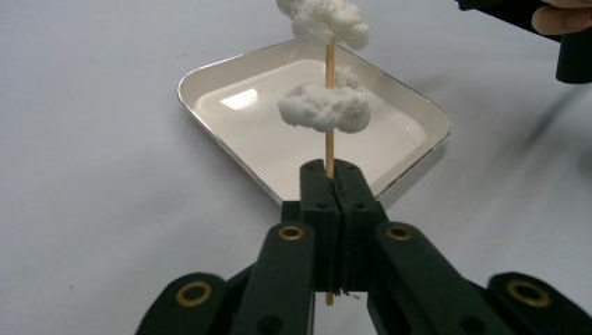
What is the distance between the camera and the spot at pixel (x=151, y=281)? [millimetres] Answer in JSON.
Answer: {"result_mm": 133}
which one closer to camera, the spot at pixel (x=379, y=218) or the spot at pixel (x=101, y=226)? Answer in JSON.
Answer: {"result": "spot at pixel (x=379, y=218)"}
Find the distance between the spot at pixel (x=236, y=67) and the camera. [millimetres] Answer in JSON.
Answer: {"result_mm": 231}
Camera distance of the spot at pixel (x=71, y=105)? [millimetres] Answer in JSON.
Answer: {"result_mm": 199}
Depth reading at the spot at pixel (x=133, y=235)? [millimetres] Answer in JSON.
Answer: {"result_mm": 146}
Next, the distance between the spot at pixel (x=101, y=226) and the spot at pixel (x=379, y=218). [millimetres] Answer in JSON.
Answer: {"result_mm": 136}
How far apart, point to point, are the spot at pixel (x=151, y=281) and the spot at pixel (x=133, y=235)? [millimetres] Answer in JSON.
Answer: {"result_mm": 27}
